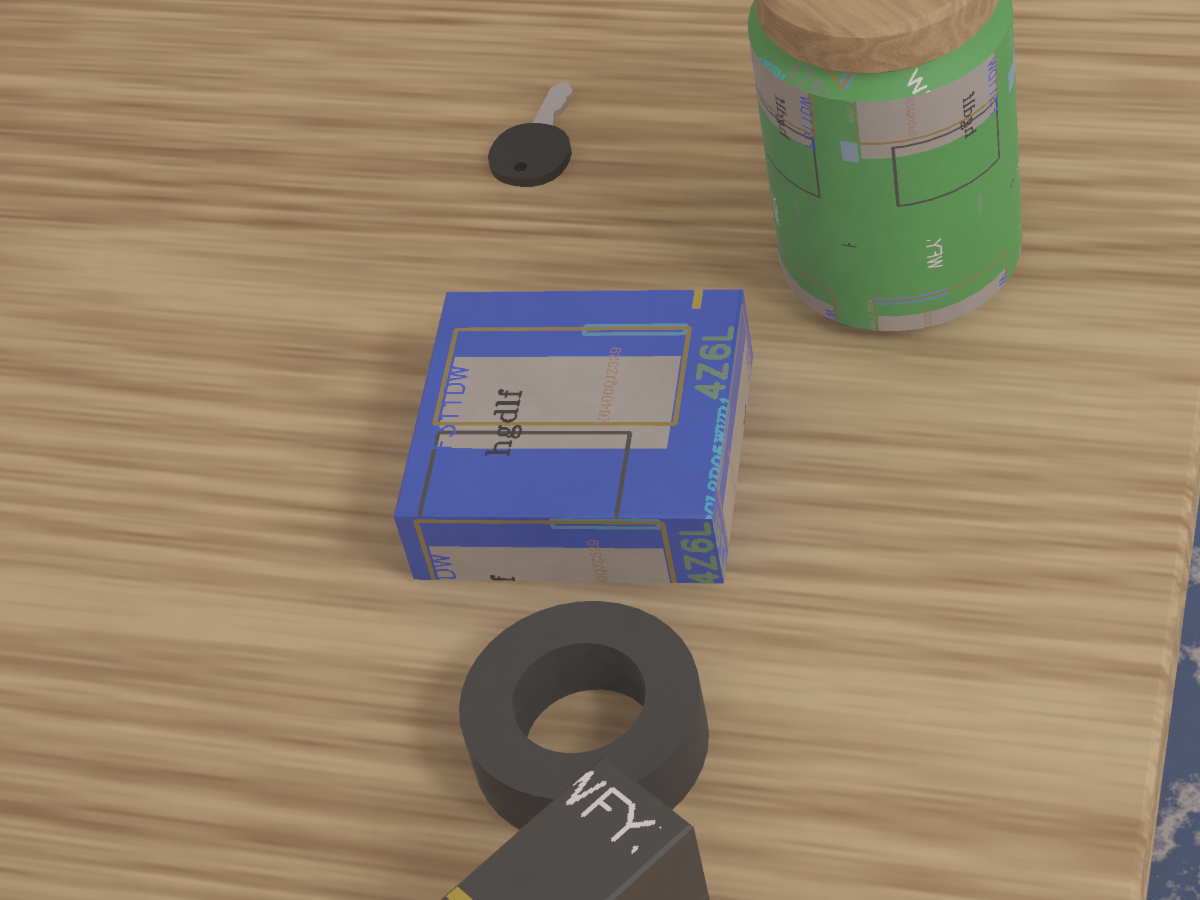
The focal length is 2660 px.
1. i need the depth for the box at <578, 437>
Answer in cm.
Roughly 67.3 centimetres from the viewpoint.
2. For this image, determine the depth of the spot at <681, 492>. Answer in cm.
Around 65.6 centimetres.
3. Need depth of the spot at <483, 883> from the camera. Answer in cm.
About 54.0 centimetres from the camera.
4. Please report the distance between the lens and the spot at <106, 481>. Answer in cm.
The spot at <106, 481> sits about 72.5 centimetres away.
5. How much distance lies between the spot at <681, 492> and the box at <578, 437>, point to point? Answer in cm.
3.4 centimetres or so.
6. dist the spot at <112, 229> to the key at <534, 145>? Answer in cm.
Somewhere around 12.9 centimetres.
7. Distance between the spot at <519, 863> and the spot at <483, 883> please
Answer in cm.
About 0.8 centimetres apart.
8. Work out how far the key at <534, 145> is from the camera's viewpoint. Answer in cm.
78.5 centimetres.
